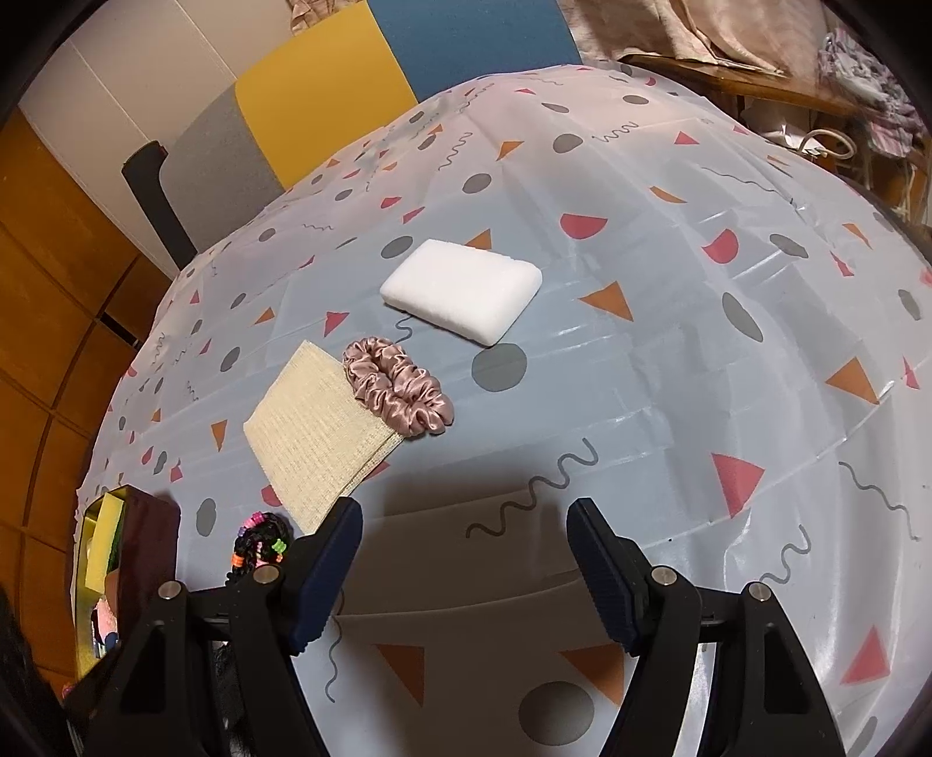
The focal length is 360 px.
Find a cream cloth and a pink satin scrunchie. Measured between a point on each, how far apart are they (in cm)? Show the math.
Cream cloth: pixel (315, 442), depth ~ 19.6 cm
Pink satin scrunchie: pixel (383, 377), depth ~ 18.9 cm
Offset across the image ~ 5.7 cm
Depth offset = 19.6 - 18.9 = 0.7 cm
Total distance = sqrt(offset across the image**2 + depth offset**2) = sqrt(5.7**2 + 0.7**2) = 5.7 cm
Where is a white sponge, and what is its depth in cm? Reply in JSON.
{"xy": [470, 293], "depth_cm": 20.0}
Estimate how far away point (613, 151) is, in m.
0.22
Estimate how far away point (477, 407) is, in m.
0.18
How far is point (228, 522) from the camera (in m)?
0.20
